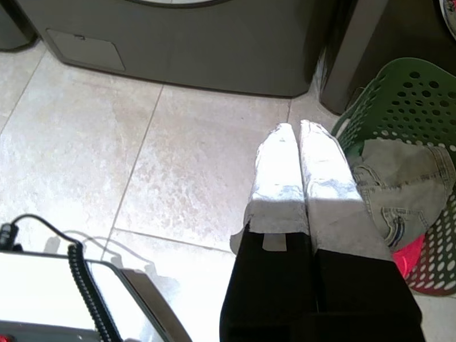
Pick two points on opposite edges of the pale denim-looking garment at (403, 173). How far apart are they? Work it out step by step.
True span: about 21.0 cm
Edge pixels: (388, 140), (429, 226)
Apparent span = sqrt((429 - 388)^2 + (226 - 140)^2) = 95 px
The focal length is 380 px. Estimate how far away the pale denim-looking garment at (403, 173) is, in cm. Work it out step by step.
Depth = focal length * true span / apparent span = 380 * 21.0 / 95 = 84.0 cm
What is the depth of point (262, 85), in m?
0.940
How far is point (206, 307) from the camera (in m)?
0.775
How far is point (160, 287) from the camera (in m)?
0.791
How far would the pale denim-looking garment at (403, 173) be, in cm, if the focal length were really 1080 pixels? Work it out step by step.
Depth = focal length * true span / apparent span = 1080 * 21.0 / 95 = 238.7 cm
